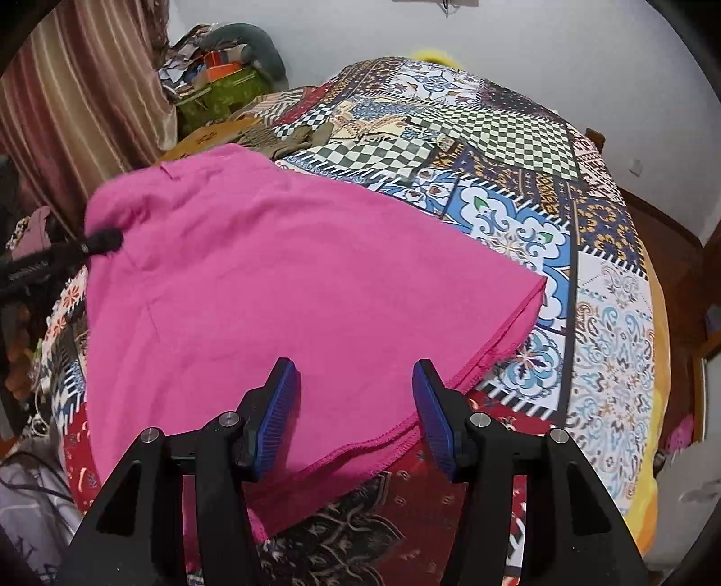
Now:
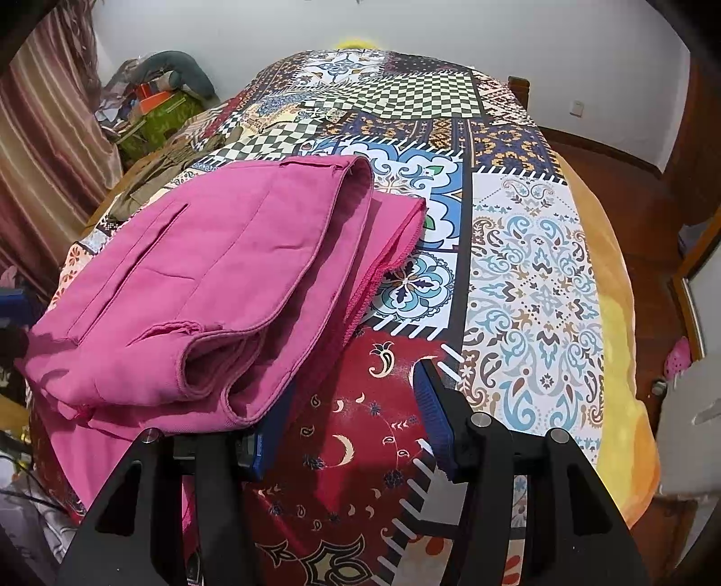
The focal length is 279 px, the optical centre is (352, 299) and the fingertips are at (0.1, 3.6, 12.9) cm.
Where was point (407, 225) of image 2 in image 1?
[530, 301]
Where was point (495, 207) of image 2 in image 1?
[594, 293]
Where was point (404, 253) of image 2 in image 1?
[527, 329]
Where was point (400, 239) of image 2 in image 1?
[524, 314]
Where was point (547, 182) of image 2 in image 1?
[634, 275]
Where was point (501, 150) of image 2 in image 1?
[601, 231]
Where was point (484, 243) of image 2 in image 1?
[585, 330]
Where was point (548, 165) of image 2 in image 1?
[636, 256]
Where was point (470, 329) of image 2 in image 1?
[571, 413]
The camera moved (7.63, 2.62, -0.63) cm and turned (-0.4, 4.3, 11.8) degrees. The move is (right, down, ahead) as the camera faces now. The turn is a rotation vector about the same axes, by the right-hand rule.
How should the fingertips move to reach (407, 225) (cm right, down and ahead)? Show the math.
Same point in image 1: (530, 301)
Lens distortion: too large to triangulate
Depth by eye: about 17.8 cm
Right of the camera: about 3.7 cm
Down from the camera: about -4.9 cm
Offset = (right, down, depth) - fingertips = (3.7, -4.9, 17.8) - (0.1, 3.6, 12.9) = (3.6, -8.5, 4.9) cm
Between the fingers? no
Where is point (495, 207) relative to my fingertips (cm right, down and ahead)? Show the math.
Same point in image 1: (594, 293)
Lens distortion: too large to triangulate
Depth by eye: about 19.4 cm
Right of the camera: about 11.4 cm
Down from the camera: about -7.4 cm
Offset = (right, down, depth) - fingertips = (11.4, -7.4, 19.4) - (0.1, 3.6, 12.9) = (11.3, -11.0, 6.5) cm
Between the fingers? no
